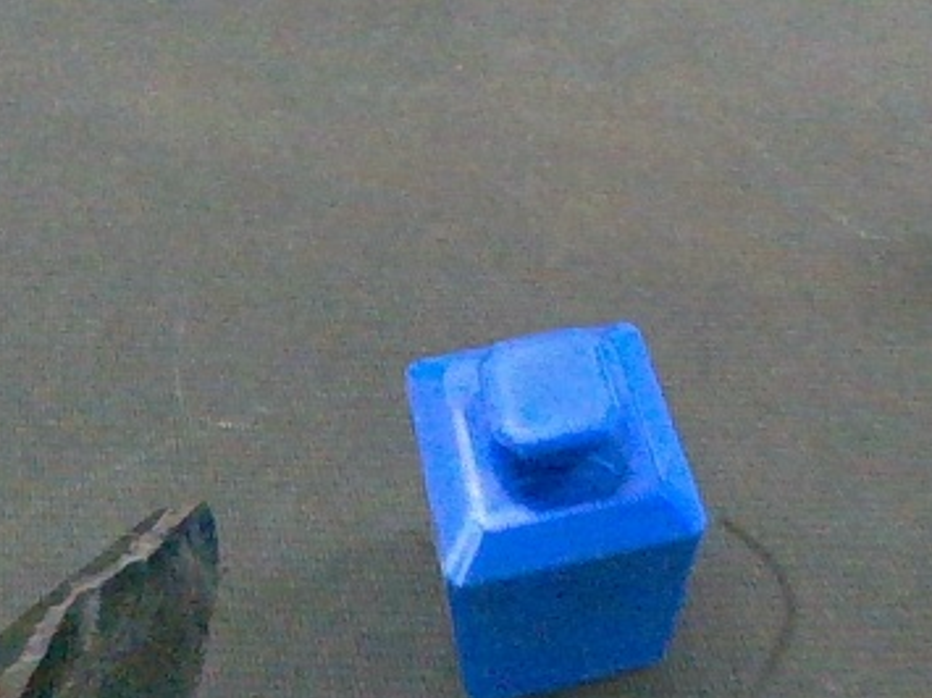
how far forward along the gripper's axis is the blue bin at x=568, y=513 relative to the finger tips 2.4 in or so.
Gripper pointing at the blue bin at x=568, y=513 with under 1 in of offset from its axis? Nope.
